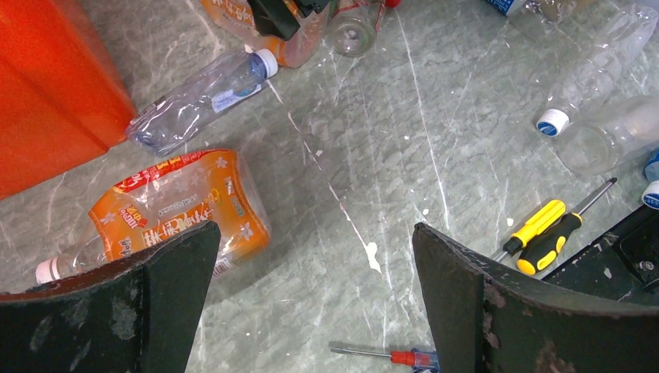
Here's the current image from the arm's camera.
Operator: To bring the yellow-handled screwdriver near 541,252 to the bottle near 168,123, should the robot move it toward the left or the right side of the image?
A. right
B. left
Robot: B.
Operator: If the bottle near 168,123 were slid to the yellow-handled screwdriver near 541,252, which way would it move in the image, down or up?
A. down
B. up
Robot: A.
